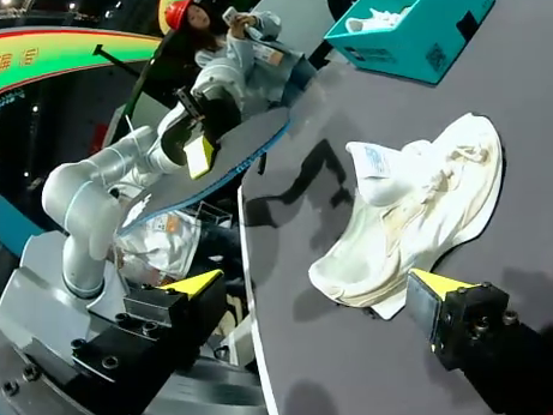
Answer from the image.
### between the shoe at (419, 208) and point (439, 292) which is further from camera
shoe at (419, 208)

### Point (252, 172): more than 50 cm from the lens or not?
Yes.

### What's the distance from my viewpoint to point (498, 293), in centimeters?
5.4

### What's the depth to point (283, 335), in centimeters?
45.1

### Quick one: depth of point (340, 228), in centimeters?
44.5

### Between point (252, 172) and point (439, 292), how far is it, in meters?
0.992

